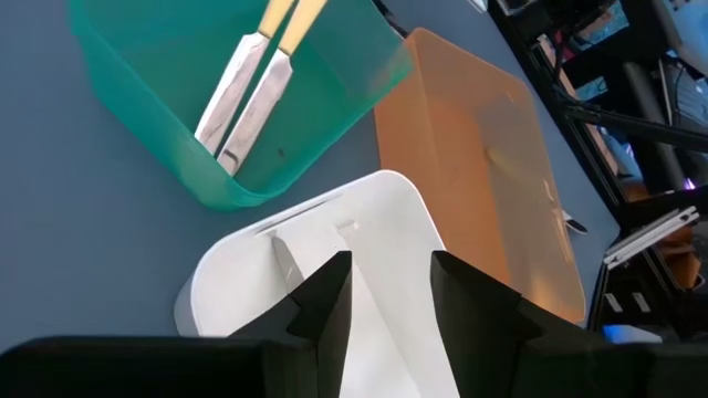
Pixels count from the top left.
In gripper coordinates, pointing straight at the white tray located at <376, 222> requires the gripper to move down.
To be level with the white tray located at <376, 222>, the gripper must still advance 12 centimeters.
